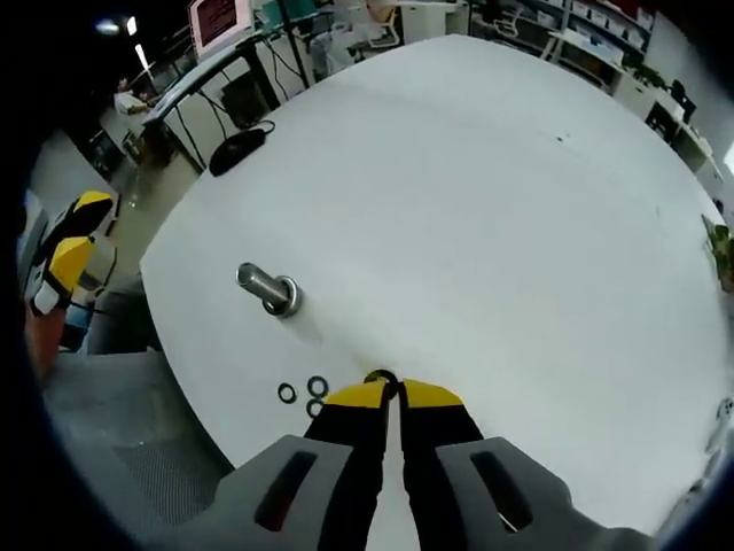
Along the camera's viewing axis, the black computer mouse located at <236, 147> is thirty centimetres out.
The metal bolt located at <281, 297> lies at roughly nineteen centimetres from the camera.
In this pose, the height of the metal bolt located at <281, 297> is seven centimetres.
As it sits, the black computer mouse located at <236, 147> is three centimetres tall.
